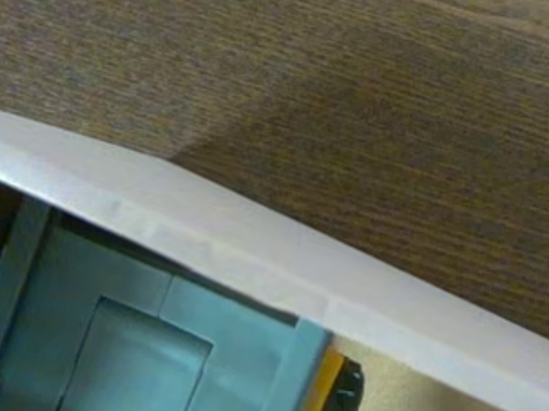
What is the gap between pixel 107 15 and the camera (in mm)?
156

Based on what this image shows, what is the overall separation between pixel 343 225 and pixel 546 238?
5.1 cm

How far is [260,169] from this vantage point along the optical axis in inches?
5.90

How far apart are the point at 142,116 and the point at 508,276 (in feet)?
0.329

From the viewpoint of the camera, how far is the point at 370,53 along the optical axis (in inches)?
5.77

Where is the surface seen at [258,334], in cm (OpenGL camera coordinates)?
(-0.3, -3.0, -13.8)

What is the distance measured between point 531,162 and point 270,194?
0.216 ft

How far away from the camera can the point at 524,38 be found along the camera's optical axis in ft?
0.465

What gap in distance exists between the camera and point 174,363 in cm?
14.4

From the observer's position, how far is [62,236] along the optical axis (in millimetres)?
145

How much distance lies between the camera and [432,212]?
0.473 ft

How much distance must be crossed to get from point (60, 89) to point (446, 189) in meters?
0.100

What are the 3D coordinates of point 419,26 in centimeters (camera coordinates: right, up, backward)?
(3.6, 4.4, -14.5)

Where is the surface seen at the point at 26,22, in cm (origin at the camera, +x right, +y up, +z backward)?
(-6.1, 4.5, -15.8)

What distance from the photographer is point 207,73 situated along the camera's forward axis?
5.97 inches

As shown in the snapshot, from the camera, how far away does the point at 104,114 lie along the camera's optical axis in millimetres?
155

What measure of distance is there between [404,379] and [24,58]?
0.125 metres

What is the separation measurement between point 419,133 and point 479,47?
0.026 metres
